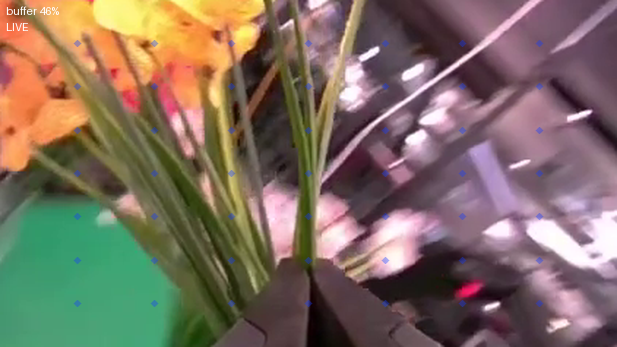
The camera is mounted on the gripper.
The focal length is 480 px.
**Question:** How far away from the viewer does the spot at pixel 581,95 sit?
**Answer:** 10.5 ft

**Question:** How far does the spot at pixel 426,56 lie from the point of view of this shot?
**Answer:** 11.2 ft

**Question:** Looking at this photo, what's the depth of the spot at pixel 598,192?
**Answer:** 10.9 ft

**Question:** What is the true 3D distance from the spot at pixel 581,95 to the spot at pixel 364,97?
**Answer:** 4.4 ft

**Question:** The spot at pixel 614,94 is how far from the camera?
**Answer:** 10.4 ft

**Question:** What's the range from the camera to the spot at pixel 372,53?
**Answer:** 11.4 ft

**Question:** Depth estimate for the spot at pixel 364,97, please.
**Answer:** 11.4 ft

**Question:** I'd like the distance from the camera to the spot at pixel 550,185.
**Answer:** 11.0 ft

